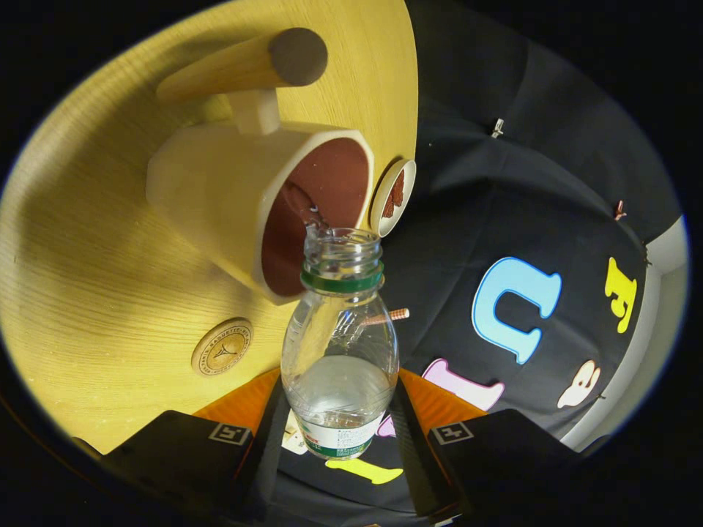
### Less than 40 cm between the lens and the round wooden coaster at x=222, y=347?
yes

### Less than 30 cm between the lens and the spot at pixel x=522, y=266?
no

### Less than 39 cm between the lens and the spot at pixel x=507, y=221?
no

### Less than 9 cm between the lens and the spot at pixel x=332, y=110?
no

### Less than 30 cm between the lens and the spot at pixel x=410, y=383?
yes

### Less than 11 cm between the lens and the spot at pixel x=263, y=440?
yes

